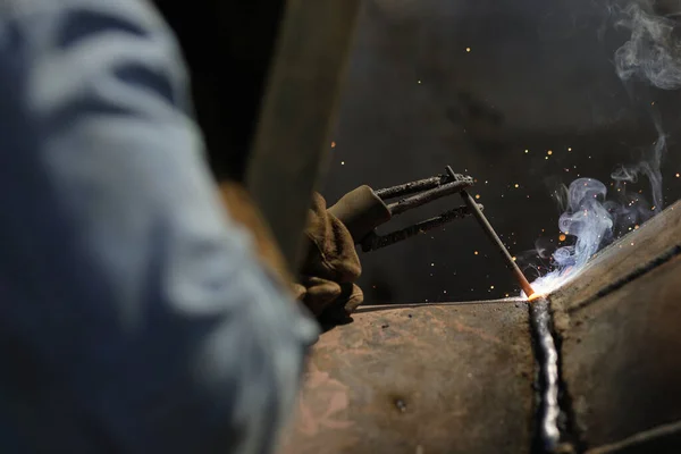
Report the depth value at the welding glove near x=319, y=259. Give it in cm. No need to be exact. -> 117
